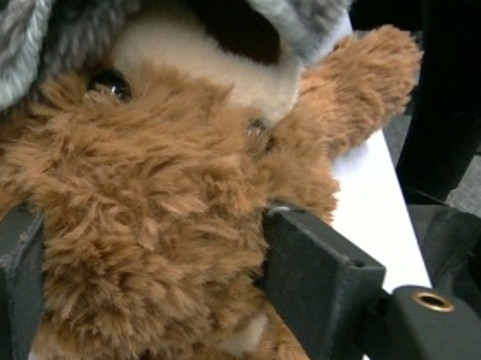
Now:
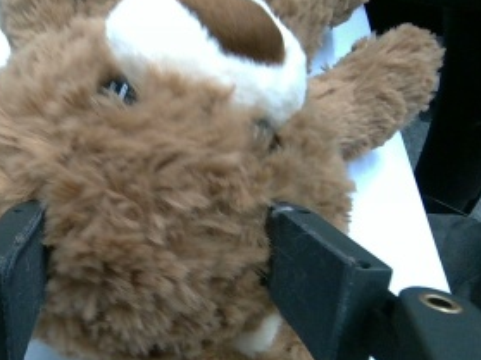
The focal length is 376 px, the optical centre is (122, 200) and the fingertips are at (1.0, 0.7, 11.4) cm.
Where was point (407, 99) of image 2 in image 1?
[386, 100]
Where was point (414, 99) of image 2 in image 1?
[392, 100]
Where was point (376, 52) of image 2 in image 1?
[358, 52]
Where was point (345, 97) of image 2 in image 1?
[326, 95]
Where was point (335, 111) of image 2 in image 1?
[315, 108]
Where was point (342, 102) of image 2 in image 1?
[322, 100]
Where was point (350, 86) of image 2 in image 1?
[331, 85]
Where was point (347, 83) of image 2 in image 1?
[328, 82]
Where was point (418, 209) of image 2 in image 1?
[398, 202]
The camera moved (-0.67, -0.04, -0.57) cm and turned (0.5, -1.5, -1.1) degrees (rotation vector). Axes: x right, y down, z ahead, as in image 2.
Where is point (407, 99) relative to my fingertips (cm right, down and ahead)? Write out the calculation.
Match in image 1: (386, 100)
Lens distortion: small
Corrected for the turn = (386, 100) rotated by (-0.5, 1.5, 1.1) degrees = (402, 107)
Shift in y = 107 − 99 = 8 px, too small to triangulate
Estimated depth ≈ 16.8 cm
Right of the camera ≈ 12.9 cm
Down from the camera ≈ -4.6 cm
Offset = (right, down, depth) − fingertips = (12.9, -4.6, 16.8) − (1.0, 0.7, 11.4) = (11.9, -5.3, 5.4) cm
Would closing now pinch that exact spot? no
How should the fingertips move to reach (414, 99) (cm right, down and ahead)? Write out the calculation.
Match in image 1: (392, 100)
Lens distortion: small
Corrected for the turn = (392, 100) rotated by (-0.5, 1.5, 1.1) degrees = (408, 107)
Shift in y = 107 − 99 = 8 px, too small to triangulate
Estimated depth ≈ 16.9 cm
Right of the camera ≈ 13.3 cm
Down from the camera ≈ -4.6 cm
Offset = (right, down, depth) − fingertips = (13.3, -4.6, 16.9) − (1.0, 0.7, 11.4) = (12.3, -5.3, 5.5) cm
Would closing now pinch that exact spot? no
